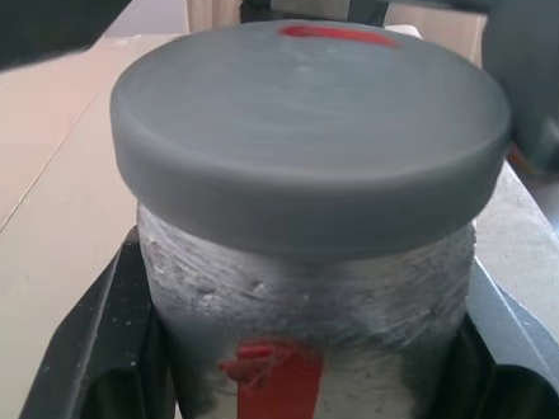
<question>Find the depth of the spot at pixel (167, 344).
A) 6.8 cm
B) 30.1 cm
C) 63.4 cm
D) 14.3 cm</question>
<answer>A) 6.8 cm</answer>
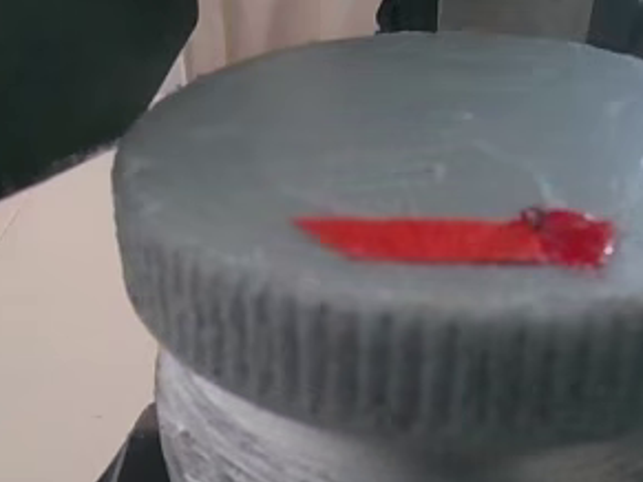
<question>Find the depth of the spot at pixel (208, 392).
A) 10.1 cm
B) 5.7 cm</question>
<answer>B) 5.7 cm</answer>
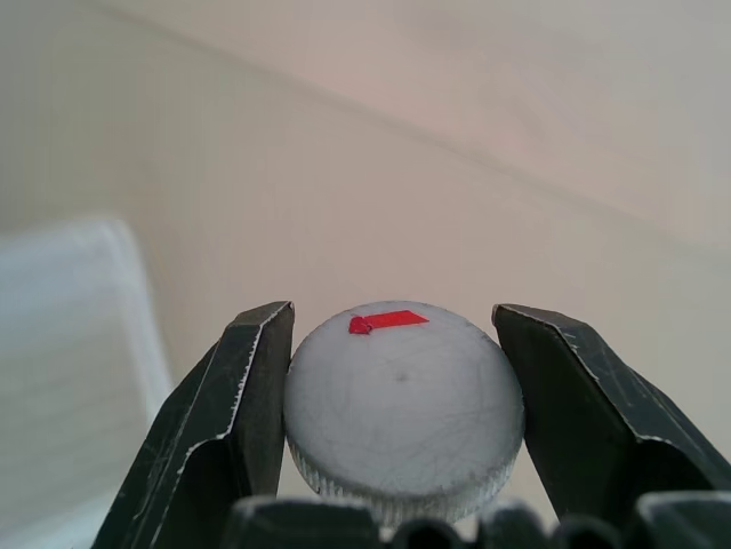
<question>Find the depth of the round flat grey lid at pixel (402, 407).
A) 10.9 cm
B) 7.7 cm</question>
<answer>B) 7.7 cm</answer>
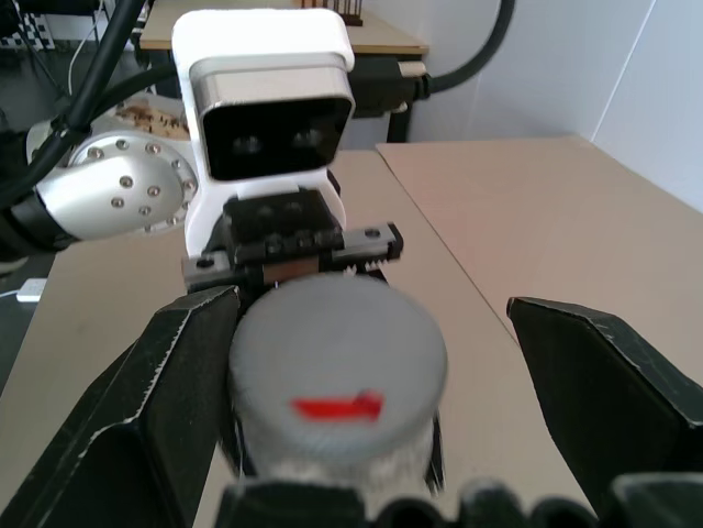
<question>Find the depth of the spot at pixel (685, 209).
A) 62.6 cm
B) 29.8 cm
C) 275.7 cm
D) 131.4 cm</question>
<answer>A) 62.6 cm</answer>
